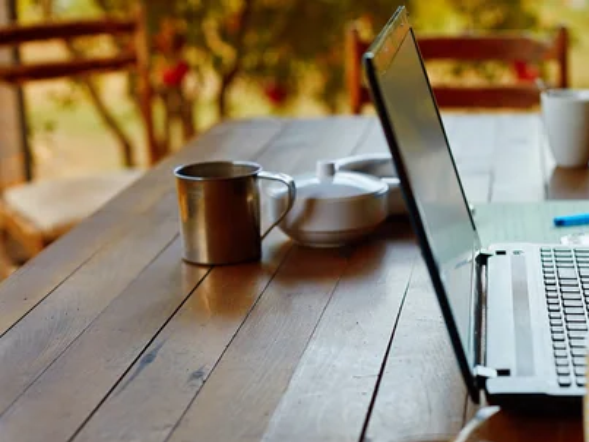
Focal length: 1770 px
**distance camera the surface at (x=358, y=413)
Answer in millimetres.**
1149 mm.

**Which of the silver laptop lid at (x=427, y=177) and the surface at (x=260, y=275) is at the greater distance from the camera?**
The surface at (x=260, y=275).

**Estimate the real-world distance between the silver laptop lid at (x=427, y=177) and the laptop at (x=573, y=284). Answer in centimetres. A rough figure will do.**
18 cm.

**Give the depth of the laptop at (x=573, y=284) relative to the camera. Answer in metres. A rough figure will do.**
1.34 m.

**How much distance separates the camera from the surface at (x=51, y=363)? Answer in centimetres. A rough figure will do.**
124 cm.

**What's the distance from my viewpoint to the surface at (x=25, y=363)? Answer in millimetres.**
1242 mm.

